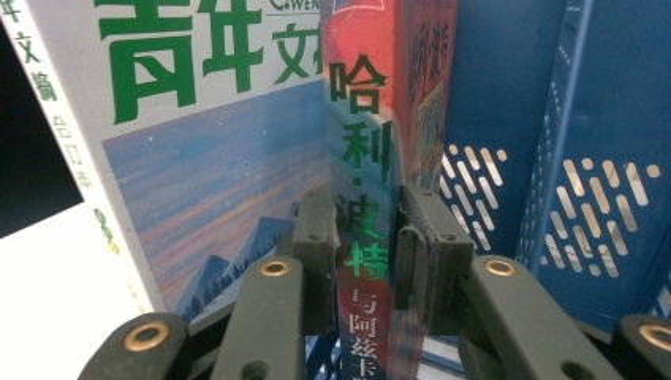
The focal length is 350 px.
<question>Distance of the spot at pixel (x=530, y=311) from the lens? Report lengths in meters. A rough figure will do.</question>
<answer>0.06 meters or so.</answer>
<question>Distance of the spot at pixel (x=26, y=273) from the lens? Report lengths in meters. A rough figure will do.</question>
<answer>0.36 meters or so.</answer>
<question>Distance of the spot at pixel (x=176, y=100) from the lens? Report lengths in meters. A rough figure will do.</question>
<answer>0.14 meters or so.</answer>
